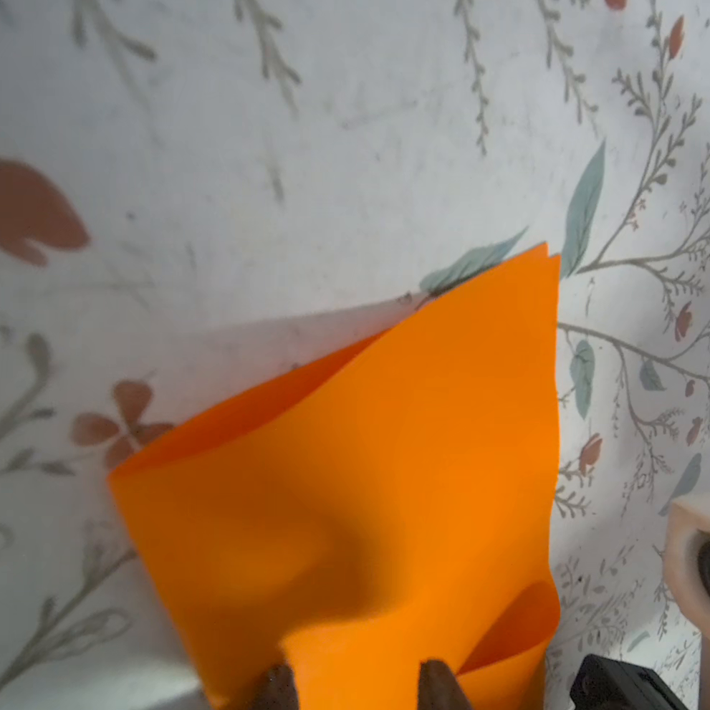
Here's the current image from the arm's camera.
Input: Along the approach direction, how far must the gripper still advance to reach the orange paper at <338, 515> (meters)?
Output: Roughly 0.011 meters.
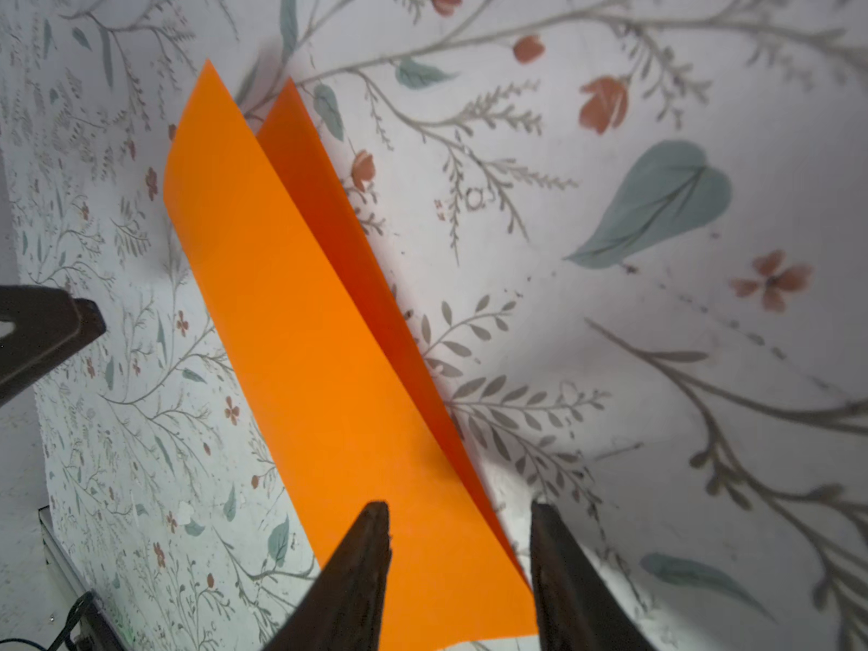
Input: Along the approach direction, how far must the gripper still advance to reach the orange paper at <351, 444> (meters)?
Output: Roughly 0.042 meters.
